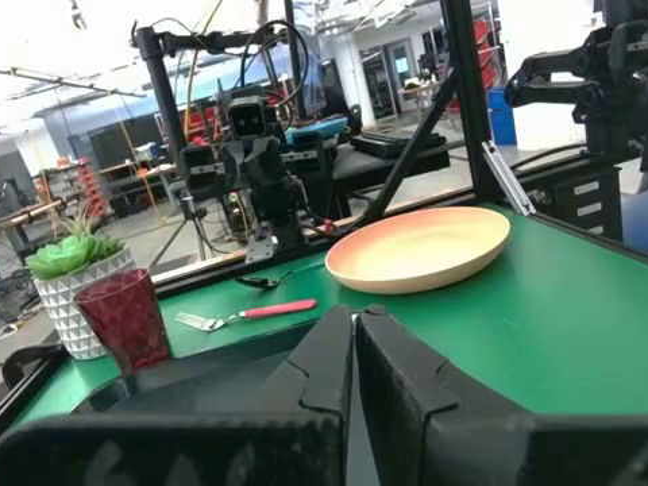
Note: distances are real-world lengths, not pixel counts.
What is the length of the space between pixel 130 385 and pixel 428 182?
74.7 cm

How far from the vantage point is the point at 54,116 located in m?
4.971

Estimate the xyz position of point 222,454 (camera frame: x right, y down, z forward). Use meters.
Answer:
(-0.008, 0.017, 0.034)

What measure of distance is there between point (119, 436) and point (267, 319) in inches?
24.20

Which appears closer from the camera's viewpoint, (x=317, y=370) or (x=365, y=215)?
(x=317, y=370)

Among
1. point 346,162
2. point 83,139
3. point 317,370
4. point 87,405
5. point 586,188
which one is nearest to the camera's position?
point 317,370

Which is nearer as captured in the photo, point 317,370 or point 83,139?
point 317,370

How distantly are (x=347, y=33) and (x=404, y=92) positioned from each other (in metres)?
0.914

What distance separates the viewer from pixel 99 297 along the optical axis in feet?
1.600

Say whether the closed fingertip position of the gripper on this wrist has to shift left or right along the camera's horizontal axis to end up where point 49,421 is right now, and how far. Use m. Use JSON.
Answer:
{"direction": "left", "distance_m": 0.028}

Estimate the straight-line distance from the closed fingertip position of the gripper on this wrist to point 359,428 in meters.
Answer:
0.317

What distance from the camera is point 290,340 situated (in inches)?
20.96

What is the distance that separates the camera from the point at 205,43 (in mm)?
1146

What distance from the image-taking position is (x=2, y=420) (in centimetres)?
54.0

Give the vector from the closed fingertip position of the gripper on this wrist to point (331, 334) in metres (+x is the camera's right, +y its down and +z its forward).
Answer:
(-0.006, -0.002, -0.022)

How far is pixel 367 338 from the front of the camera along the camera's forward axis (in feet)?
0.291

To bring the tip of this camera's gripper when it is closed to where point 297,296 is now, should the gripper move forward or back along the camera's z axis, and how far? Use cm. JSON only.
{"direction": "forward", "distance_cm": 55.9}

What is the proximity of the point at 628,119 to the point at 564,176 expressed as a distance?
0.145m

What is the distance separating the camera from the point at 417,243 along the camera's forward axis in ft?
2.336

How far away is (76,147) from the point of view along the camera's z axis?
16.755ft

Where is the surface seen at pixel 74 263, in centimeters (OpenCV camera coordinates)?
(-36.9, 3.1, 63.3)

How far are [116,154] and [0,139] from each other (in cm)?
118.9

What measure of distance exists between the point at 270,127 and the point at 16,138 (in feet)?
17.850

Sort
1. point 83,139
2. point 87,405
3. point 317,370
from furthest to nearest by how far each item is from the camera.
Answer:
point 83,139
point 87,405
point 317,370

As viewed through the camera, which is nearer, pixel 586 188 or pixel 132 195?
pixel 586 188

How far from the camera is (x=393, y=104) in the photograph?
5.045 metres

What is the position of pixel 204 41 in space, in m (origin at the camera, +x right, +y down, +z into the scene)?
(-0.316, -0.531, 1.143)
